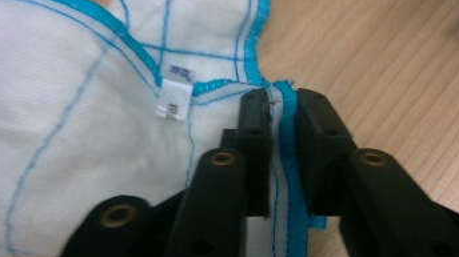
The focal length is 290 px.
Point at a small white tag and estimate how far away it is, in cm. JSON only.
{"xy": [175, 92], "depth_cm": 13.6}
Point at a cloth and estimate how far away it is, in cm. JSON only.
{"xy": [75, 145], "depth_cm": 9.8}
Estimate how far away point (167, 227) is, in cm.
6.4
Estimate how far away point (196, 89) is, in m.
0.139
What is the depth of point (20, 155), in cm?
9.5
